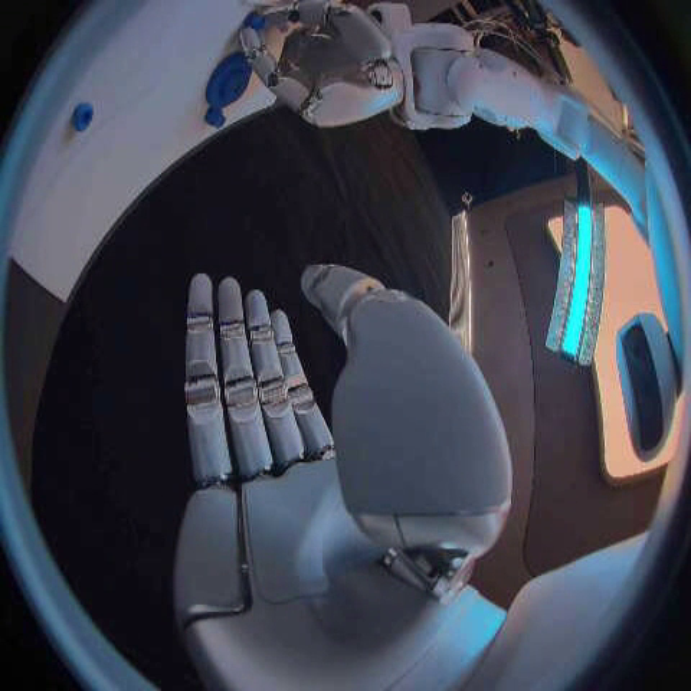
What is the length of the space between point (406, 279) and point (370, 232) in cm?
40.7

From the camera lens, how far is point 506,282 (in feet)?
4.890

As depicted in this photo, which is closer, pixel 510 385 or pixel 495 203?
pixel 510 385

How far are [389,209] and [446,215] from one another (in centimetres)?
169.5

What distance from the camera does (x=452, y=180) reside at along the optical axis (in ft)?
6.345

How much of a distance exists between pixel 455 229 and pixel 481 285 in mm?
897

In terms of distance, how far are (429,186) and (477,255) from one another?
846mm

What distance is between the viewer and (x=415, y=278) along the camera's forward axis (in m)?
1.273

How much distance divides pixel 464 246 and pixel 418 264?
4.298 ft

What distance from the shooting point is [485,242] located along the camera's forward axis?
1.797 m

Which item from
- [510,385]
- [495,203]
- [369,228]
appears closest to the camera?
[369,228]

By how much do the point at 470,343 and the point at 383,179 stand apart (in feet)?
4.668

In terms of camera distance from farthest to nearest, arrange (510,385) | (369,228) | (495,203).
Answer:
(495,203), (510,385), (369,228)

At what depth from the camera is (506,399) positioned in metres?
1.224

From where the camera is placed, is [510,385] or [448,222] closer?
[510,385]

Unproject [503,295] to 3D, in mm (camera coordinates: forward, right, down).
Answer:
(1487, 1566, -377)

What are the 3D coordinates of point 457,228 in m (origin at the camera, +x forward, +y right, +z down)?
(2.201, 1.567, -1.267)

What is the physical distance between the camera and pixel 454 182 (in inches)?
76.47

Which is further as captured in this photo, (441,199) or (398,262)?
(441,199)

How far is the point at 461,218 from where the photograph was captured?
2.197 m

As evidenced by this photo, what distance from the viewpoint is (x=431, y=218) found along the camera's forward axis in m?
1.608

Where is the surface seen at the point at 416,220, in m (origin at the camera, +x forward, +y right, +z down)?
(1.334, 0.581, -0.768)

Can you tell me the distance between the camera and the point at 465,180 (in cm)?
185.9
